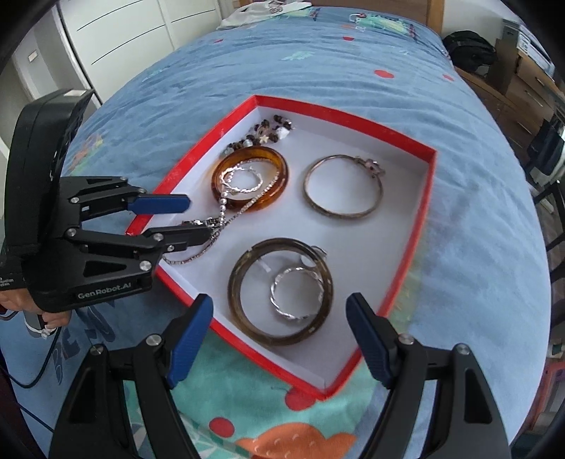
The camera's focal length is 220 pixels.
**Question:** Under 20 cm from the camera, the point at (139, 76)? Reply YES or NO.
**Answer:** NO

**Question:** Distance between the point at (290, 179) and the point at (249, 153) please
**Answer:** approx. 5 cm

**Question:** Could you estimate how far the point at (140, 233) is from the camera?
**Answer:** approx. 17 cm

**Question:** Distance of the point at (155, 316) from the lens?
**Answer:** approx. 15 cm

